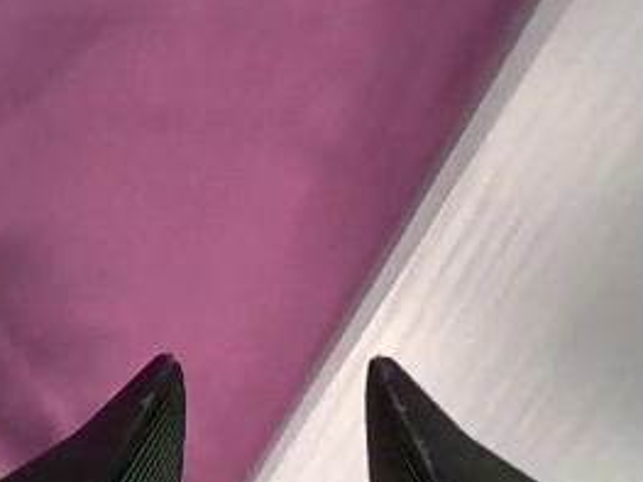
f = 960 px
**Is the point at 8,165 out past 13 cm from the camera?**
Yes.

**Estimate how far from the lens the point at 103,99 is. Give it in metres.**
Roughly 0.247 m.

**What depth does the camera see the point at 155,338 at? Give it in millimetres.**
Roughly 243 mm.

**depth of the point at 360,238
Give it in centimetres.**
Roughly 20.5 cm.

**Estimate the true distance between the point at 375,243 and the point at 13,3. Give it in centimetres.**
Roughly 13.2 cm.

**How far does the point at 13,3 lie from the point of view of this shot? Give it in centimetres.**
Roughly 26.4 cm.

